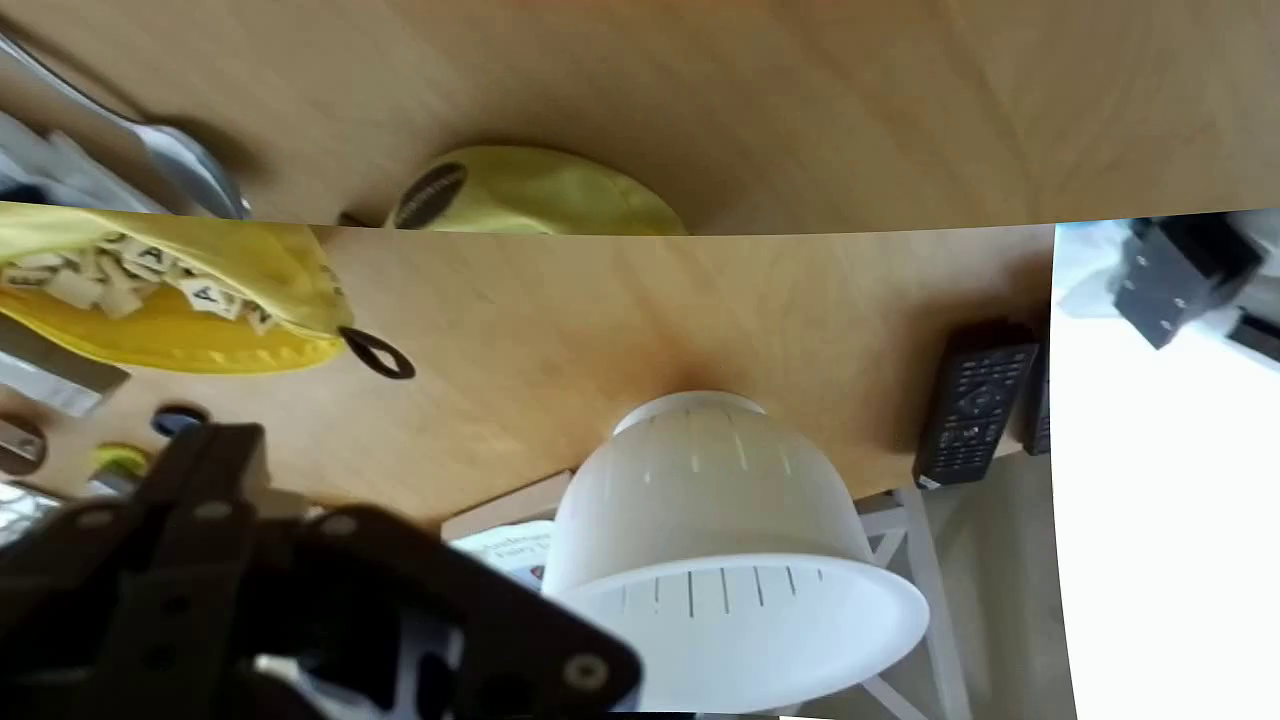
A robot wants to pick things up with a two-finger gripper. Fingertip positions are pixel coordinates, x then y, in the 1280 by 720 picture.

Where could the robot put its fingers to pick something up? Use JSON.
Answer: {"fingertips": [[910, 409], [1019, 413]]}

